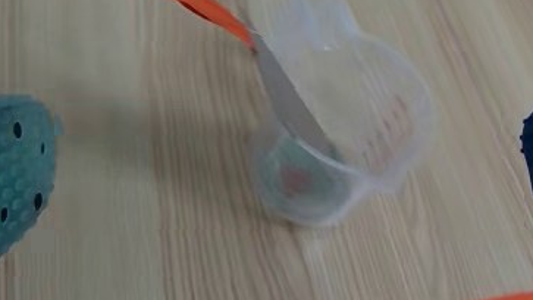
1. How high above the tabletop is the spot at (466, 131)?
0.0 cm.
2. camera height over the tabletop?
30.9 cm.
